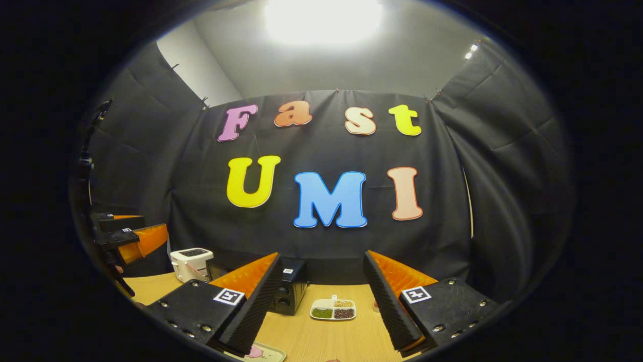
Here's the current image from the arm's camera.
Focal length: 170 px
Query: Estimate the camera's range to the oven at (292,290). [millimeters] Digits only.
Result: 381
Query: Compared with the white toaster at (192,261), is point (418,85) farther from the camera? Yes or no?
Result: Yes.
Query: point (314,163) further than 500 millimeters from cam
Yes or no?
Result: Yes.
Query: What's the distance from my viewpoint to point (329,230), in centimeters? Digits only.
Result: 70.1
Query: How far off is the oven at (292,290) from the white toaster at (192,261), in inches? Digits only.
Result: 17.6
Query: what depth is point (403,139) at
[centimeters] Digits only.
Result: 84.7
